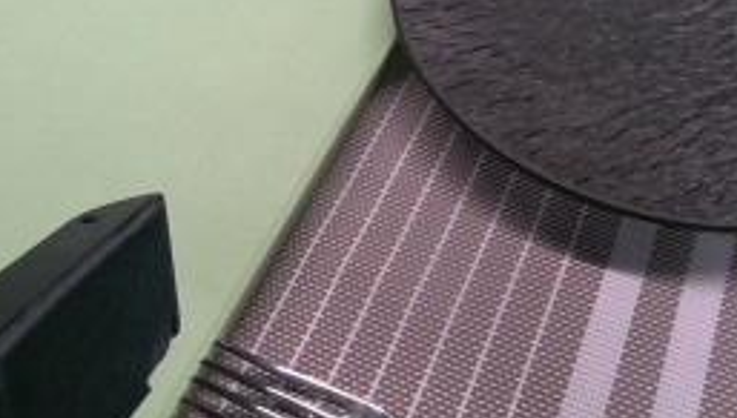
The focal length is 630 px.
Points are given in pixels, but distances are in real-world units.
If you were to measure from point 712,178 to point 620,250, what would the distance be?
34mm

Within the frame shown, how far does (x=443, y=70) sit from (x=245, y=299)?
0.096m

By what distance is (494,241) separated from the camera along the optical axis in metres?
0.198

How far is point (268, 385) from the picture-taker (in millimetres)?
186

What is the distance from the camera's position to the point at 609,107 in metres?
0.196

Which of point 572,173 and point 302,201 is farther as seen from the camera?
point 302,201

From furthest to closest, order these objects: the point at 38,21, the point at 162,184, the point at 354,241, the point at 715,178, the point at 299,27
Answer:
the point at 38,21
the point at 299,27
the point at 162,184
the point at 354,241
the point at 715,178

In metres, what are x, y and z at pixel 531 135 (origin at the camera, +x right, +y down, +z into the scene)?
(0.051, -0.023, 0.188)

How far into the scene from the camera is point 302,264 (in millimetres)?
203

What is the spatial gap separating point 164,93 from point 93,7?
6.5 cm

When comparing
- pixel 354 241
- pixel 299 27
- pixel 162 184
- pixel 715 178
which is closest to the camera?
pixel 715 178

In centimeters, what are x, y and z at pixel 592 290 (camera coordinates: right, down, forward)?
(6.8, 2.5, 18.5)

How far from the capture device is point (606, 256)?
0.621 feet

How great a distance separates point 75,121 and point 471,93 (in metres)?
0.152

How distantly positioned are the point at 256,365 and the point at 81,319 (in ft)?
0.399

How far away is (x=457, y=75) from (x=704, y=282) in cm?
10.0

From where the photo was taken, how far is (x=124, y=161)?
0.233m

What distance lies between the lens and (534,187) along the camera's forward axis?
20.4 centimetres

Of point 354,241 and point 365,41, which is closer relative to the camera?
point 354,241

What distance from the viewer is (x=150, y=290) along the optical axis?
0.282ft

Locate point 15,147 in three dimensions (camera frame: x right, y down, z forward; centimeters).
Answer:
(-13.2, -2.4, 24.3)

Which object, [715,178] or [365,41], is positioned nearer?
[715,178]

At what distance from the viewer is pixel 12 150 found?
0.243 m
